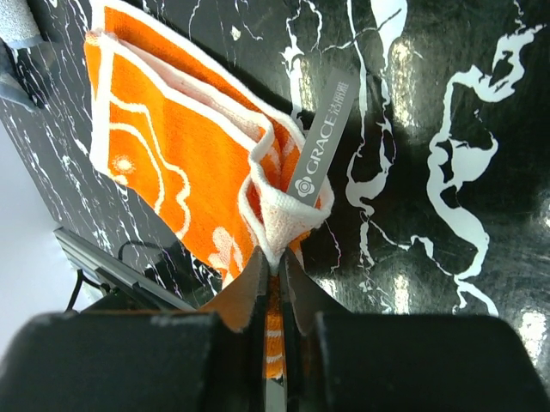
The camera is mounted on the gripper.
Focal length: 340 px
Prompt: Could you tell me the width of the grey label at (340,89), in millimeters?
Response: 12 millimeters

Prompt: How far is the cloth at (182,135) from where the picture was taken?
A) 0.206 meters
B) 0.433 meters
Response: A)

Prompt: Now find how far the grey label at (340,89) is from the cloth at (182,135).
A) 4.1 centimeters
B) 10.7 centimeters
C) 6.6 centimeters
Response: B)

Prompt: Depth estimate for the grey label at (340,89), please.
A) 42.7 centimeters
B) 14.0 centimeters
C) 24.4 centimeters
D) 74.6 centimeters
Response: B)

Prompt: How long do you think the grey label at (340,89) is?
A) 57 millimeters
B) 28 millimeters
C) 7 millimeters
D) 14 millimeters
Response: A)

